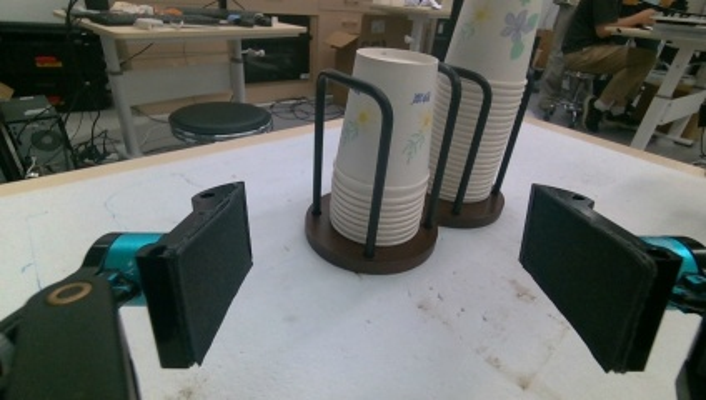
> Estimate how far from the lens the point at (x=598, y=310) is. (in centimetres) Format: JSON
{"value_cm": 7.4}
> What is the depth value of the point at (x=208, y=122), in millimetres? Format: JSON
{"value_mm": 1072}
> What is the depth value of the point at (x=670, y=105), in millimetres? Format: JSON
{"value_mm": 2212}
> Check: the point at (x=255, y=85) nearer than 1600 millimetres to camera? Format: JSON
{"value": false}
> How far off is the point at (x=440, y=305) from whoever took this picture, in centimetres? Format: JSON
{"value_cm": 23.2}
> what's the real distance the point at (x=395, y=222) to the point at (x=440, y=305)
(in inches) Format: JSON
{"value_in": 2.5}
